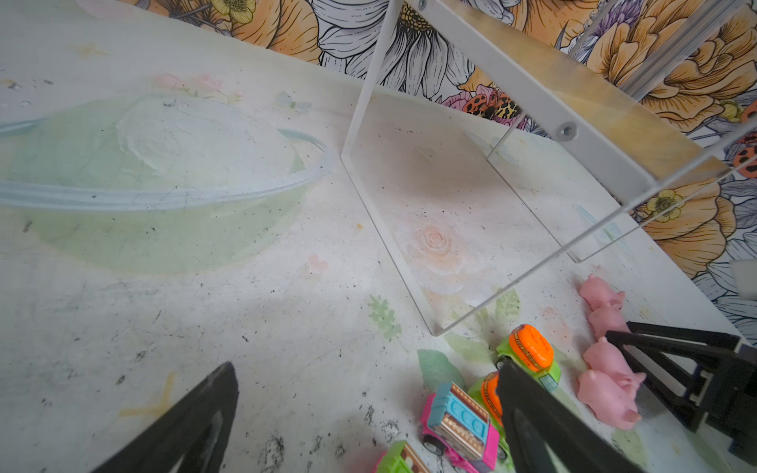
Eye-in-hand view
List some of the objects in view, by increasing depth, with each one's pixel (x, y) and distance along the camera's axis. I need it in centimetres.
pink toy truck: [454, 426]; 14.9 cm
green orange toy car: [482, 391]; 17.7 cm
green orange toy car: [525, 345]; 20.4 cm
pink pig toy: [611, 405]; 22.2 cm
pink pig toy: [596, 291]; 31.6 cm

